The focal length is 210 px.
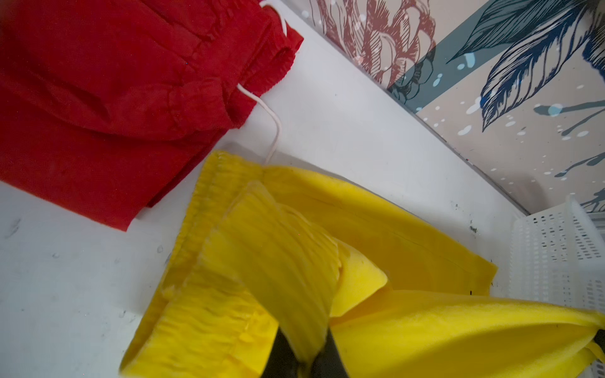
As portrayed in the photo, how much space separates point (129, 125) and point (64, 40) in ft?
0.24

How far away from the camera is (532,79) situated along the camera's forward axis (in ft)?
1.19

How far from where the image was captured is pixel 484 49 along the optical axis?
1.134 feet

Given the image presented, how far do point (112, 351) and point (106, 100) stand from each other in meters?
0.18

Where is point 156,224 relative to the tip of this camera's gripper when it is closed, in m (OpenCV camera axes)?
(-0.126, -0.018, 0.092)

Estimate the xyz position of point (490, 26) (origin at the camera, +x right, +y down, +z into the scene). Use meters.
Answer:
(0.285, -0.223, 0.320)

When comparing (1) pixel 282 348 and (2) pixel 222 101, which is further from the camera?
(2) pixel 222 101

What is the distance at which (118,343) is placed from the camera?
159 millimetres

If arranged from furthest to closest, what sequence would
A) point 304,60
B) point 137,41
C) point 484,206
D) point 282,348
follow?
point 484,206 > point 304,60 > point 137,41 > point 282,348

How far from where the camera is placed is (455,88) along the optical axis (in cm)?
40.7

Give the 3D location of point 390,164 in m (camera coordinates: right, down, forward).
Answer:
(0.151, -0.031, 0.359)

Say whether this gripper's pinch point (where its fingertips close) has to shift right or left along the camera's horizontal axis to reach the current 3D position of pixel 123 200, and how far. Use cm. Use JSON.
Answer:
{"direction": "left", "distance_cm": 13.2}

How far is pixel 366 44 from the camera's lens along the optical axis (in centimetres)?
38.4

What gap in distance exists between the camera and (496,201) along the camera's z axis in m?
0.52

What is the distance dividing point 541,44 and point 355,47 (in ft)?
0.91

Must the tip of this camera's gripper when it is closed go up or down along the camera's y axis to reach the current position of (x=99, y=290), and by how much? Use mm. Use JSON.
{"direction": "down", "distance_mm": 24}

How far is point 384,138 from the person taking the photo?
366mm

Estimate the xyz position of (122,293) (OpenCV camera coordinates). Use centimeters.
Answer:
(-14.0, 8.0, 16.6)

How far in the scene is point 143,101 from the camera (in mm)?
170

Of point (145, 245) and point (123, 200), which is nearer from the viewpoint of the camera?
point (123, 200)

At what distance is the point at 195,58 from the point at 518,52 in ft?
1.55

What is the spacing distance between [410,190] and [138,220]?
0.38m

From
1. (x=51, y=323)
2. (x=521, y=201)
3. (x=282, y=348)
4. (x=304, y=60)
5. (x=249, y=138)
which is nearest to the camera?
(x=282, y=348)

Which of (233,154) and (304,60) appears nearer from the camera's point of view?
(233,154)

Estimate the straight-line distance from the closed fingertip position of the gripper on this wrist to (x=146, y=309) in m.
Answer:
0.15

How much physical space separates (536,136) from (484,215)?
0.18 meters

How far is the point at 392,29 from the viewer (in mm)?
356
